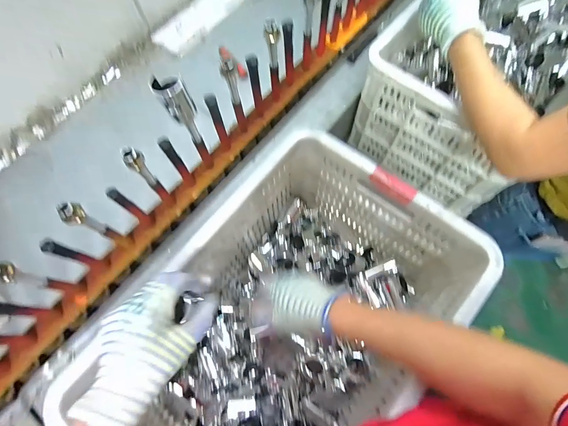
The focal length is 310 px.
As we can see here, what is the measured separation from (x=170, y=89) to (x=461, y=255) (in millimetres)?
475

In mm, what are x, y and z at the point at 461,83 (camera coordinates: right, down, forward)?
(276, -200, 482)

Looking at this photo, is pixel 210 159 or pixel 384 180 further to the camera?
pixel 210 159

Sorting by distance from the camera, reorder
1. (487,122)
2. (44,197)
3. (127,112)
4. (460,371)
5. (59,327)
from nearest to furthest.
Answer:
(460,371)
(487,122)
(59,327)
(44,197)
(127,112)

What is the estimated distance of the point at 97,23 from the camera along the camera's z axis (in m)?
0.716

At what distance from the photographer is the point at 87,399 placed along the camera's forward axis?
292 millimetres

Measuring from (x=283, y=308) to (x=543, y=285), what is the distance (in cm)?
139.7

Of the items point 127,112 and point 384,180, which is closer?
point 384,180

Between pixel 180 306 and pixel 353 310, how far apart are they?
207 mm

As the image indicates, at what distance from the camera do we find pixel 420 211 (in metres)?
0.466

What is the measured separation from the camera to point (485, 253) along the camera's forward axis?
1.393 feet

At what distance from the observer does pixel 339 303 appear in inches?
15.68

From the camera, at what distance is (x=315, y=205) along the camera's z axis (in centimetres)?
68.8

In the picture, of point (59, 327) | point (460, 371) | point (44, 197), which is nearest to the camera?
point (460, 371)

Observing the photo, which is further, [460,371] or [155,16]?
[155,16]

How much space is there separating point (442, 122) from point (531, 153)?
20.2 centimetres

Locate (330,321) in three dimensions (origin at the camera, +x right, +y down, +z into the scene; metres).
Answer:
(0.060, 0.138, 0.397)

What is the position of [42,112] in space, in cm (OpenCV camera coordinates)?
(-52.5, -21.8, 67.5)

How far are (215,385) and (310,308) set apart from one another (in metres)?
0.297

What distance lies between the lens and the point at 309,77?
678 mm

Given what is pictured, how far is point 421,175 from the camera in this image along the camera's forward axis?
71.1cm

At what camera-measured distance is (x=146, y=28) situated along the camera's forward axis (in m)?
0.741

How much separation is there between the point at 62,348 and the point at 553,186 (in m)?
0.856
